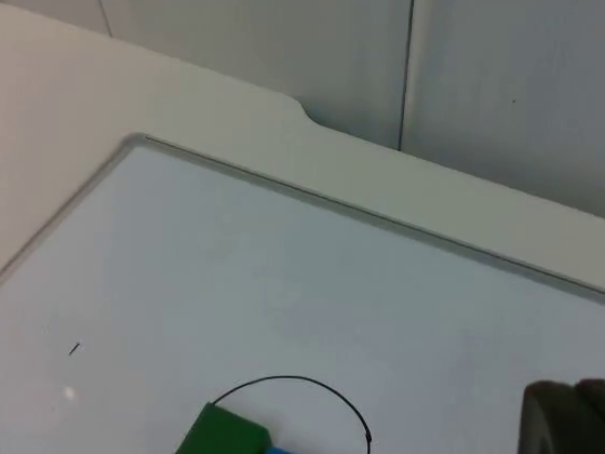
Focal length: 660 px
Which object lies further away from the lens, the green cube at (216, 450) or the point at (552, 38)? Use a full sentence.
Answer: For the green cube at (216, 450) versus the point at (552, 38), the deeper object is the point at (552, 38).
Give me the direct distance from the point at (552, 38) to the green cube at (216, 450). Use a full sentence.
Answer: The green cube at (216, 450) lies at a distance from the point at (552, 38) of about 40.8cm.
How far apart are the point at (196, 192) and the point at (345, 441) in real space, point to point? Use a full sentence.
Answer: From the point at (196, 192) to the point at (345, 441) it is 29.0cm.
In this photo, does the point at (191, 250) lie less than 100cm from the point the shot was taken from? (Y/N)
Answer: Y
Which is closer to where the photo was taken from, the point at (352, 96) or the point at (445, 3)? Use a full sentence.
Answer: Looking at the point at (352, 96) and the point at (445, 3), what sits nearer the lens is the point at (445, 3).
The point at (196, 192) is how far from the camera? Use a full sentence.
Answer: From where the picture was taken, the point at (196, 192) is about 65.0cm away.
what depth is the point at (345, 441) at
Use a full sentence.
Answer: The range from the camera to the point at (345, 441) is 47.8cm.
